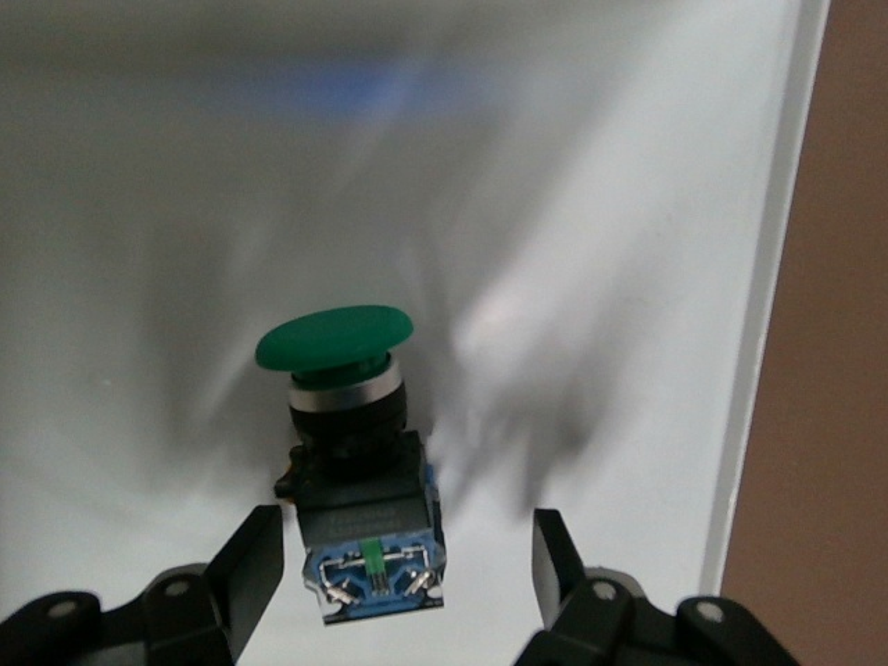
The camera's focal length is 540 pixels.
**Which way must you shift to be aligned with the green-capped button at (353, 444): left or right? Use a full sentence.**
Relative to the end effector, the green-capped button at (353, 444) falls on the left.

